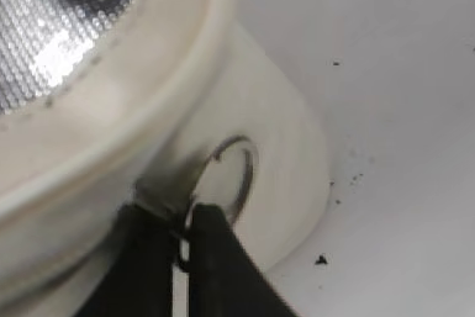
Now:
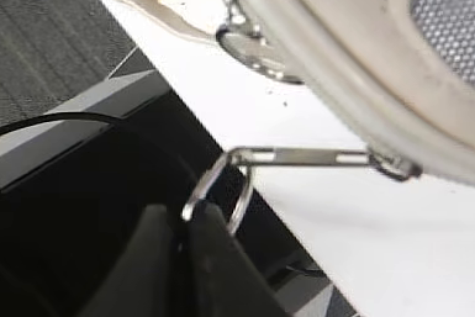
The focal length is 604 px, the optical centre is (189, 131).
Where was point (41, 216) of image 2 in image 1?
out of view
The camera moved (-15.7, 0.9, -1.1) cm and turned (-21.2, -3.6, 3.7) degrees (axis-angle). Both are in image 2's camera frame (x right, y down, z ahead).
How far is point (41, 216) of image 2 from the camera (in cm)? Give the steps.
Same point in image 1: out of view, so can't triangulate
Estimated depth ≈ 56.4 cm
